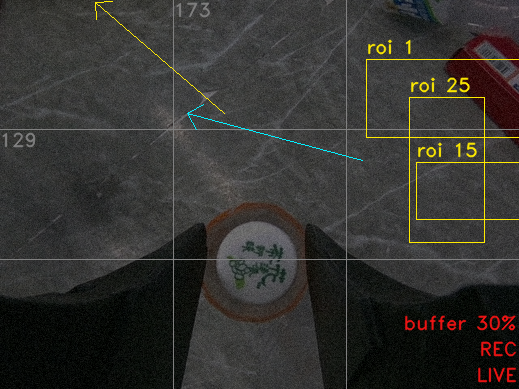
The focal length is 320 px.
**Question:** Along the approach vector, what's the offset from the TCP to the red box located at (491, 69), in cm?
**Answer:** 23.1

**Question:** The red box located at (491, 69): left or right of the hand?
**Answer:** right

